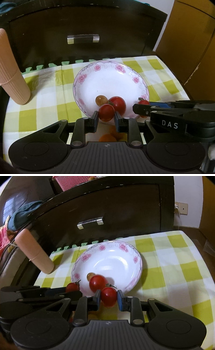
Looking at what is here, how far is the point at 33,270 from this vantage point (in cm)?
35.2

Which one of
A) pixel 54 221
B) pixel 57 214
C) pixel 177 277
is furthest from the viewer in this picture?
pixel 54 221

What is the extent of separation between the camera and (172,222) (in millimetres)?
246

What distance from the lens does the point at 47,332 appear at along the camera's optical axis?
4.1 cm

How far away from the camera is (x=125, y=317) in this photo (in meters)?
0.185

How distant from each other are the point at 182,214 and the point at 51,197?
89.0 cm

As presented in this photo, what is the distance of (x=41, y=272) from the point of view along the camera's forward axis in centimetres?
35.3

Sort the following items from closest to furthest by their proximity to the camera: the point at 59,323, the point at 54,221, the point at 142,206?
1. the point at 59,323
2. the point at 142,206
3. the point at 54,221

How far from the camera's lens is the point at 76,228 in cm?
32.6

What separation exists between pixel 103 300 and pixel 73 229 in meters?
0.300

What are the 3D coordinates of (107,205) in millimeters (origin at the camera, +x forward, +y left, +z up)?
(249, 2, 187)

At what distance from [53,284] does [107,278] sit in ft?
0.611

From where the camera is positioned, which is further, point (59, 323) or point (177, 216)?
point (177, 216)

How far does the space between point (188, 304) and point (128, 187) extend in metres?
0.316

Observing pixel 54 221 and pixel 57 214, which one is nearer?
pixel 57 214

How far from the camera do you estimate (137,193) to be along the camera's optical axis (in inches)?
8.01

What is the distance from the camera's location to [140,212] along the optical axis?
9.81 inches

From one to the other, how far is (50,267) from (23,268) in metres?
0.143

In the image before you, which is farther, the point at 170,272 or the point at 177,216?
the point at 177,216

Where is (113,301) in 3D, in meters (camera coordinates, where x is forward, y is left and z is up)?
(0.131, -0.008, -0.044)

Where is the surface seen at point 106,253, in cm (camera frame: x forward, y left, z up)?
(29.2, 0.5, 4.5)

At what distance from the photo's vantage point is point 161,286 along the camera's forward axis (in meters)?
0.200

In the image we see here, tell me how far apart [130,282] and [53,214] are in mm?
340
